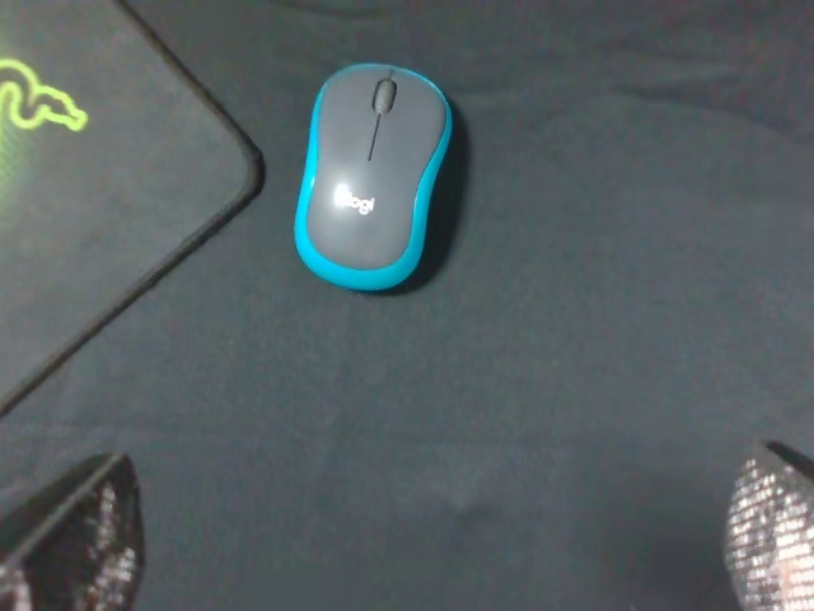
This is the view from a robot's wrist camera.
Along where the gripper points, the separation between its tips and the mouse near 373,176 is 20 cm.
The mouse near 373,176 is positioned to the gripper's left.
